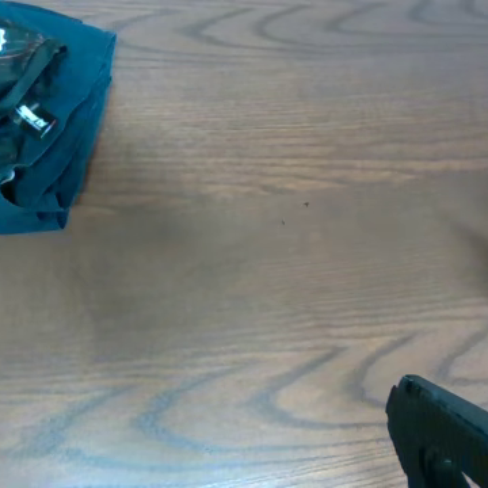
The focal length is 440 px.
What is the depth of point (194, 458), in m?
0.401
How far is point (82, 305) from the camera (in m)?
0.438
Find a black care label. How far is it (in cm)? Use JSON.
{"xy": [34, 117], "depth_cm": 42.4}
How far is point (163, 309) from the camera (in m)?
0.445
